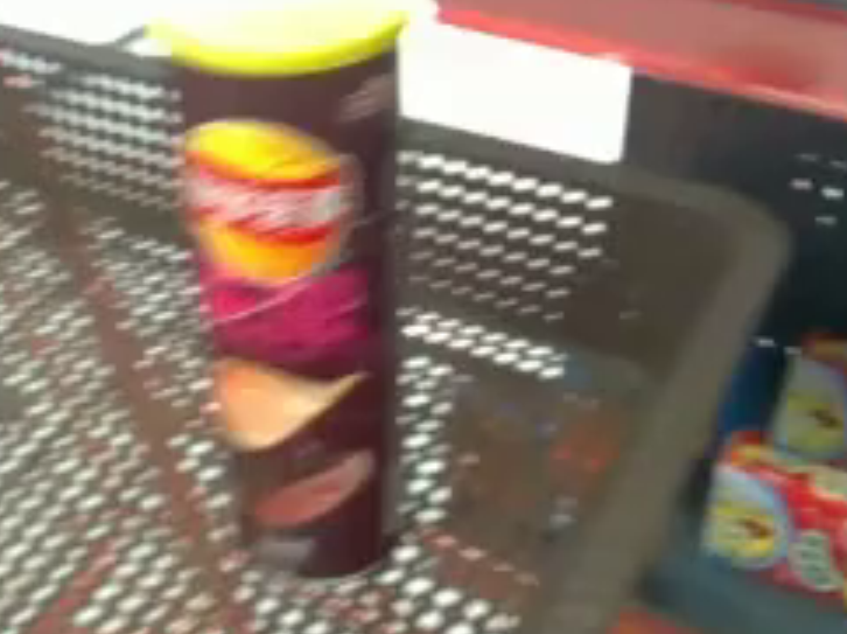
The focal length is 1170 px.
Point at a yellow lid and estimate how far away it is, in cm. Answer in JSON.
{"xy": [295, 36], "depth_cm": 27.8}
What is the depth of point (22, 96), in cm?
57.2
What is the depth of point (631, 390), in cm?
48.2
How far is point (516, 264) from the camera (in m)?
0.495
